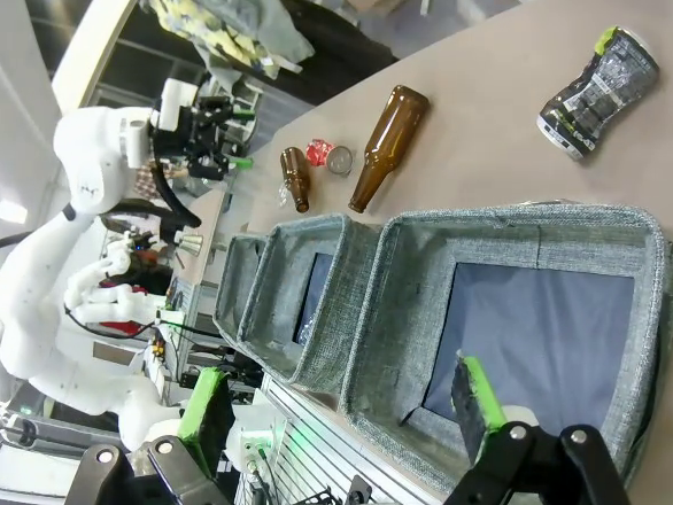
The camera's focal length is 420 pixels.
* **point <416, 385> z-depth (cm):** 43.1
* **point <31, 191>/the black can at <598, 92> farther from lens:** point <31, 191>
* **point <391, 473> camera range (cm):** 62.4
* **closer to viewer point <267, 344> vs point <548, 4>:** point <548, 4>
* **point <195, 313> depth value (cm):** 232.5
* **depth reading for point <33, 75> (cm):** 287.5
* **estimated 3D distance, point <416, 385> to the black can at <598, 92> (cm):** 34.4
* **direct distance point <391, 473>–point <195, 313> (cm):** 193.2
